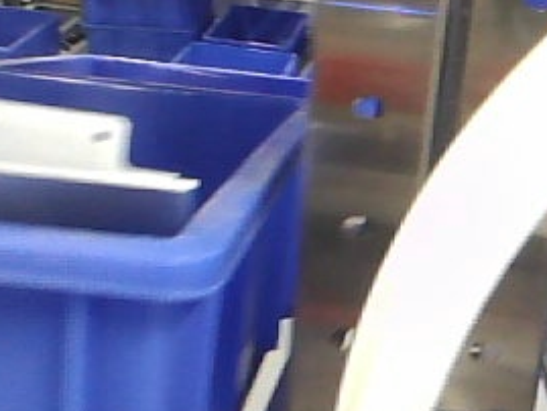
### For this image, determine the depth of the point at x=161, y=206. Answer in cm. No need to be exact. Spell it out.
Thirty-six centimetres

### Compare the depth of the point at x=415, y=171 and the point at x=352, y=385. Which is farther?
The point at x=415, y=171

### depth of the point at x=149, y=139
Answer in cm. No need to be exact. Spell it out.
Eighty-one centimetres

